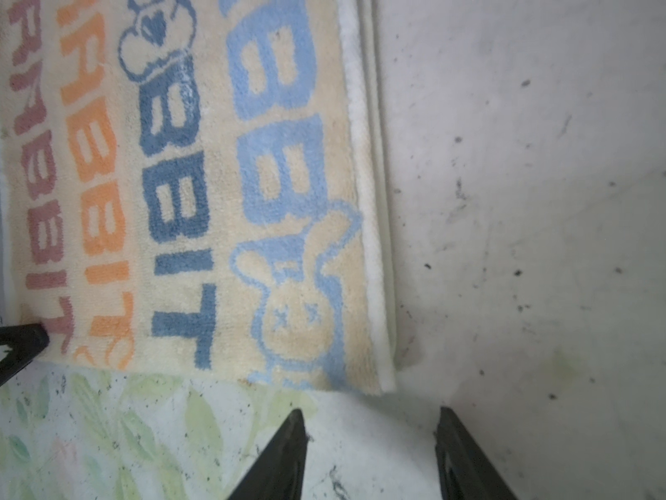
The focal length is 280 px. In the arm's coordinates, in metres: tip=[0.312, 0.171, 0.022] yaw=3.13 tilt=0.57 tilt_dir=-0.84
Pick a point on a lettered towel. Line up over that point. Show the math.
Lettered towel: at (185, 120)
Going straight down, the gripper lands at: (380, 406)
Error right in the image: about -0.090 m
Error up in the image: about 0.109 m
Image right, in the arm's axes = (cos(yaw), sin(yaw)) = (cos(3.13), sin(3.13)) = (-1.000, 0.012)
Image up, in the arm's axes = (-sin(yaw), cos(yaw)) = (-0.012, -1.000)
Move = error right * image right + error up * image up = -0.090 * (-1.000, 0.012) + 0.109 * (-0.012, -1.000) = (0.089, -0.110) m
Goal = tip + move = (0.312, 0.171) + (0.089, -0.110) = (0.401, 0.061) m
Distance to move = sqrt(0.089^2 + (-0.110)^2) = 0.141 m
Lined up already (within 0.02 m)? 0.141 >= 0.02, so no
